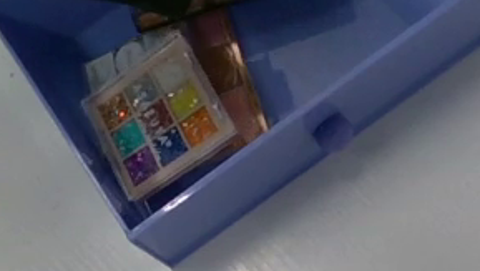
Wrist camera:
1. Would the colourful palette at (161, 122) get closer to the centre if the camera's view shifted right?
no
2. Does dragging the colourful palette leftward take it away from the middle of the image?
yes
